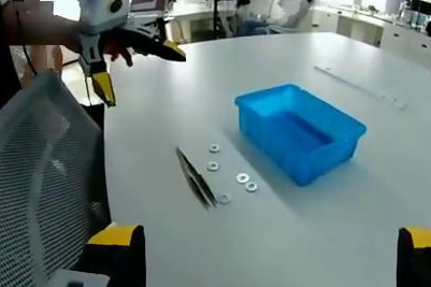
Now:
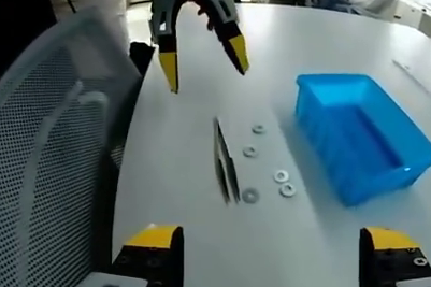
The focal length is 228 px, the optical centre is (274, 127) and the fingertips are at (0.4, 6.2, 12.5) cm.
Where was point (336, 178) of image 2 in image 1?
[287, 168]
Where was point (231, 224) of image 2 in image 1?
[213, 224]
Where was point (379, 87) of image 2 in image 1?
[303, 90]
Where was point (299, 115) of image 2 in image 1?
[244, 129]
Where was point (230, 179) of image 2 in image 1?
[204, 190]
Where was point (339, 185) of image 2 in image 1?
[290, 172]
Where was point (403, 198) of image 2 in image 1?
[348, 169]
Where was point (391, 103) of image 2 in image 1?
[316, 100]
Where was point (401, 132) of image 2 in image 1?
[330, 120]
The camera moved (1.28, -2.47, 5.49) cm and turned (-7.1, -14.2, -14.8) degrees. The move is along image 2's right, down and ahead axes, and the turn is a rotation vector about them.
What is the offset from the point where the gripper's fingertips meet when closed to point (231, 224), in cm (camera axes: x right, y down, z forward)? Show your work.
Match in image 1: (213, 224)
Lens distortion: noticeable, but triangulation still works here
Without the rotation = (213, 224) rotated by (7.1, 14.2, 14.8) degrees = (254, 179)
Shift in y = 179 - 224 = -45 px
Pixels from centre = 179 - 127 = 52 px
Depth = (focal length * move down - pixels from centre * move ahead) / shift = (228 * (-2.47) - 52 * 5.49) / (-45) = (-563.16 - 285.48) / (-45) = -848.64 / (-45) = 18.9 cm
Right of the camera ~ -3.8 cm
Down from the camera ~ 8.6 cm
From the fingertips = (right, down, depth) - fingertips = (-3.8, 8.6, 18.9) - (0.4, 6.2, 12.5) = (-4.2, 2.4, 6.4) cm
Would the fingertips close on that exact spot? no
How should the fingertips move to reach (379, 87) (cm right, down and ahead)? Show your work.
Match in image 1: (303, 90)
Lens distortion: too large to triangulate
Depth ~ 29.1 cm
Right of the camera ~ 14.8 cm
Down from the camera ~ -5.6 cm
From the fingertips = (right, down, depth) - fingertips = (14.8, -5.6, 29.1) - (0.4, 6.2, 12.5) = (14.4, -11.8, 16.6) cm
Would the fingertips close on that exact spot? no
